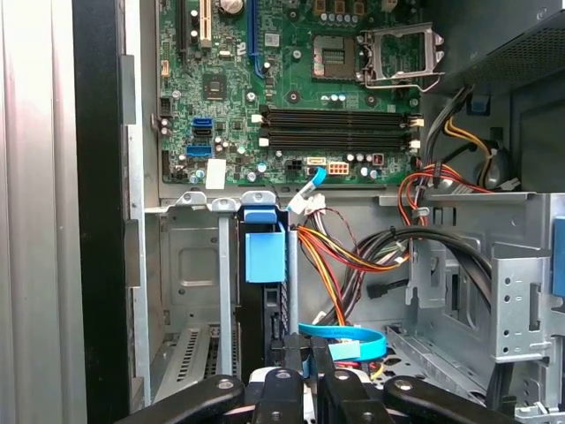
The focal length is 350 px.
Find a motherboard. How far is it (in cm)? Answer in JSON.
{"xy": [263, 94], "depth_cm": 32.1}
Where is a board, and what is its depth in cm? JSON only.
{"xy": [207, 83], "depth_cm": 31.3}
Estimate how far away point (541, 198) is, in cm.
20.8
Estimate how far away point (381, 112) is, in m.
0.333
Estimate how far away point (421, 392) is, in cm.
10.2
